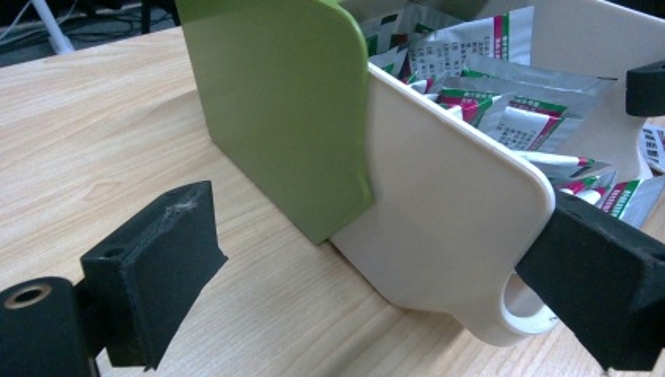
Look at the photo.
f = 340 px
Operator: Camera distance of the spot at pixel <303, 203>? In inches, please. Round it. Answer in a sentence.
Robot: In this image, the depth of the spot at pixel <303, 203> is roughly 7 in.
Operator: Camera distance of the spot at pixel <367, 233>? In inches, please. Round it. Answer in a sentence.
Robot: In this image, the depth of the spot at pixel <367, 233> is roughly 6 in.
Operator: Camera distance of the spot at pixel <568, 115>? In inches, please. Round it. Answer in a sentence.
Robot: In this image, the depth of the spot at pixel <568, 115> is roughly 6 in.
Operator: Camera distance of the spot at pixel <381, 204>? In inches, please. Round it. Answer in a sentence.
Robot: In this image, the depth of the spot at pixel <381, 204> is roughly 5 in.
Operator: Camera distance of the spot at pixel <355, 44>? In inches, please. Round it. Answer in a sentence.
Robot: In this image, the depth of the spot at pixel <355, 44> is roughly 4 in.
Operator: Camera distance of the spot at pixel <621, 170>? In inches, please. Round it. Answer in a sentence.
Robot: In this image, the depth of the spot at pixel <621, 170> is roughly 7 in.
Operator: What depth would a depth sensor at the camera report for the spot at pixel <392, 200>? In inches, please. Round it. Answer in a sentence.
Robot: The depth at the spot at pixel <392, 200> is 4 in.
